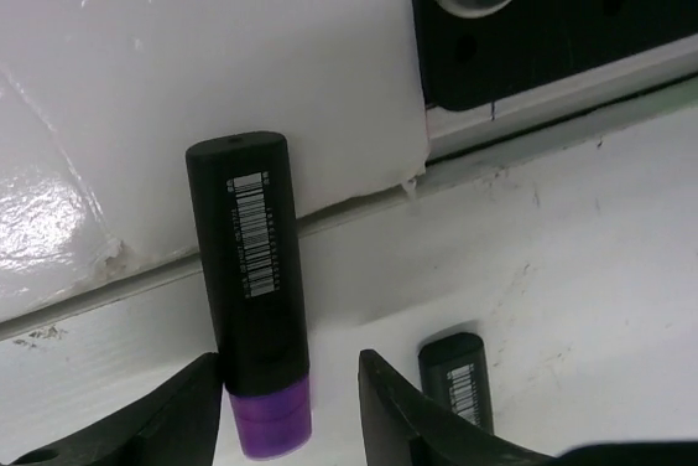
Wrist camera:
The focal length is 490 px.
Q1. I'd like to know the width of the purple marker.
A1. Approximately 0.024 m.

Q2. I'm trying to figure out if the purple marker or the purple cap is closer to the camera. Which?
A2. The purple marker.

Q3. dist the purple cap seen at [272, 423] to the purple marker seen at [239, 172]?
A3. Approximately 0.072 m.

